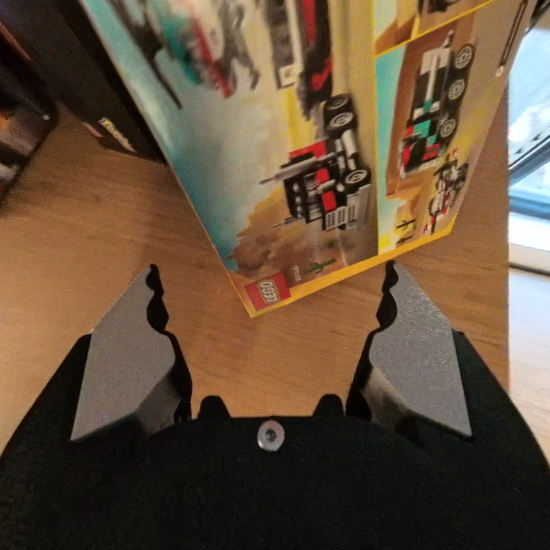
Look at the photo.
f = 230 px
Does the spot at <442, 230> fall at a range of less than 10 centimetres from the camera?
Answer: no
Does the spot at <353, 158> fall at a range of less than 9 centimetres from the camera?
Answer: no
Does the spot at <394, 54> fall at a range of less than 6 centimetres from the camera?
Answer: no
Does the spot at <544, 378> fall at a range of less than 120 centimetres from the camera?
Answer: yes
